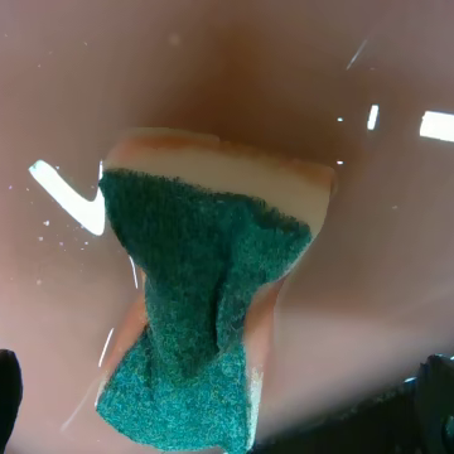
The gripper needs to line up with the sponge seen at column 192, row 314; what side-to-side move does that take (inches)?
left: 0.2
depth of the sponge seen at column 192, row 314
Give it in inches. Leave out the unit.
3.8
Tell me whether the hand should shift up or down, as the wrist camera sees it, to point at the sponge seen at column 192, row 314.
up
